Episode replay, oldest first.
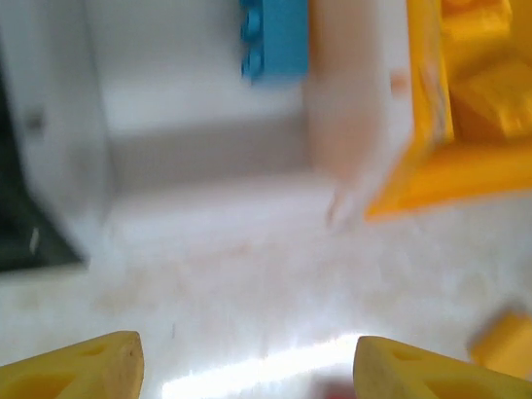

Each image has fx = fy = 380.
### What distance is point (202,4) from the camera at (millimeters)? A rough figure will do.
180

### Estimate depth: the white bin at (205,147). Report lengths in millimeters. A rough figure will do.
190

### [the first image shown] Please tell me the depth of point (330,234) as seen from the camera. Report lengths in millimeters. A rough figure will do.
213

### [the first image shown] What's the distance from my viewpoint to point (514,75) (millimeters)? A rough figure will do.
200

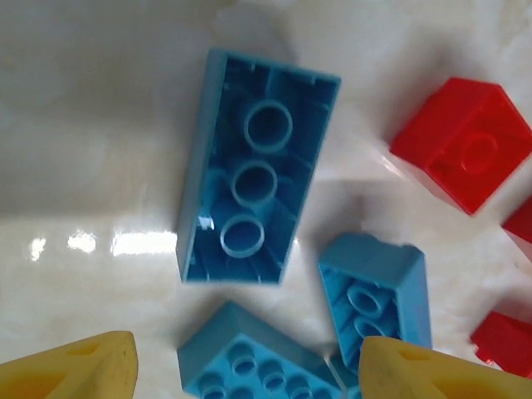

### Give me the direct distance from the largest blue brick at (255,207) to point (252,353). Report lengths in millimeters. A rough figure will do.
54

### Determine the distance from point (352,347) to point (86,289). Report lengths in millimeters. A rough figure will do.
111

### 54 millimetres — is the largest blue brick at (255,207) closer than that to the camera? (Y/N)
N

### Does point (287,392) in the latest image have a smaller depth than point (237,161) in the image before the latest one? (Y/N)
Y

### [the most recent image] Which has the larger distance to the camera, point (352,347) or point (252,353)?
point (352,347)

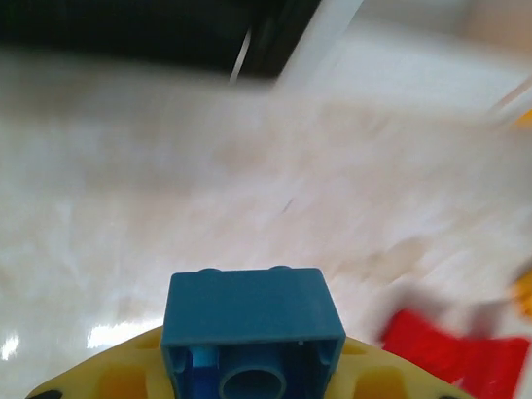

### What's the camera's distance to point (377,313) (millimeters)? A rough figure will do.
226

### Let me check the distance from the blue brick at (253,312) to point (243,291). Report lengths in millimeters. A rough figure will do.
6

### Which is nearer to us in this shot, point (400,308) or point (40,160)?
point (40,160)

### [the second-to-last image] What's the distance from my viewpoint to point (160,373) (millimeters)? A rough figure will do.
151

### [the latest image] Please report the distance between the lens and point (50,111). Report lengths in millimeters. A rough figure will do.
141

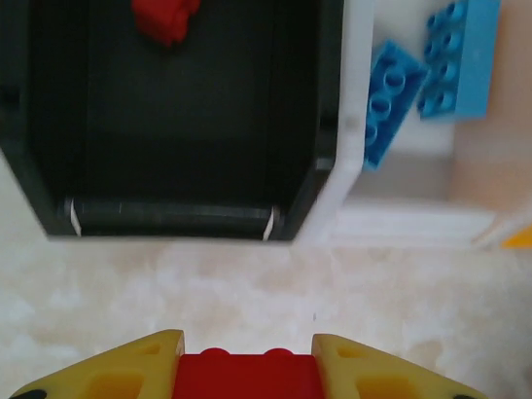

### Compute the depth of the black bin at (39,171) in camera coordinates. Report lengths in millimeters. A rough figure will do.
139

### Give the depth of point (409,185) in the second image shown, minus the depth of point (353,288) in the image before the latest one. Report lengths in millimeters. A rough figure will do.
-65

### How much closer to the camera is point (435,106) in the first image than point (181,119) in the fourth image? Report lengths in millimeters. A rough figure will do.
83

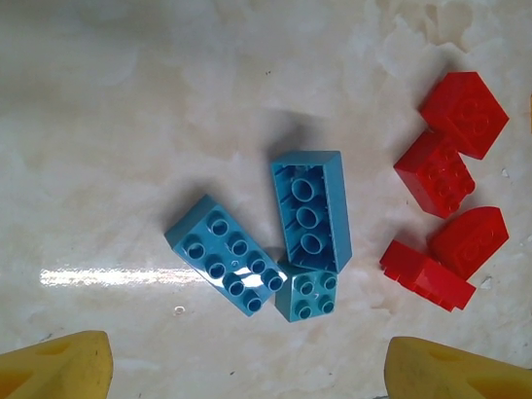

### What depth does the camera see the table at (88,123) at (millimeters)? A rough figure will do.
167

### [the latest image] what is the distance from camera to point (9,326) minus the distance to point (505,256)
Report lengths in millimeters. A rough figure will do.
-160

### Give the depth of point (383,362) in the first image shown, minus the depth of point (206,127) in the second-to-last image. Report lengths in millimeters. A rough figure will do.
-138

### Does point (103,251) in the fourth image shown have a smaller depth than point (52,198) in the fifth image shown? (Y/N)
N

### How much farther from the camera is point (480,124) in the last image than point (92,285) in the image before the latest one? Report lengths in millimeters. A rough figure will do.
36

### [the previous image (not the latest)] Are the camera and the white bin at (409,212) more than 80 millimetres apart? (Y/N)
Y

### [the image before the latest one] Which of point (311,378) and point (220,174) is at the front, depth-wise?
point (311,378)

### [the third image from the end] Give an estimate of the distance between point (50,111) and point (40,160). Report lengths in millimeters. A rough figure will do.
19

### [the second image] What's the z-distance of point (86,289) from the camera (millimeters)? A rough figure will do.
126

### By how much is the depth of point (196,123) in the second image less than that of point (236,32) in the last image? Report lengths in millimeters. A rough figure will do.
70

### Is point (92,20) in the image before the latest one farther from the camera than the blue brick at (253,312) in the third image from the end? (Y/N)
Y

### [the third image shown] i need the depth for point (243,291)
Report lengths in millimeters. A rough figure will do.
73

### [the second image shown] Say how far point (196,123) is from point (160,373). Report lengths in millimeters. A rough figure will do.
103

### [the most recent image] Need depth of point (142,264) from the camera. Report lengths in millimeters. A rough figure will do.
195

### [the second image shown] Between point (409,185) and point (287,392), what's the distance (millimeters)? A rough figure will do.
94

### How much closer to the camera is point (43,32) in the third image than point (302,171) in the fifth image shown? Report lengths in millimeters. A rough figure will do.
94

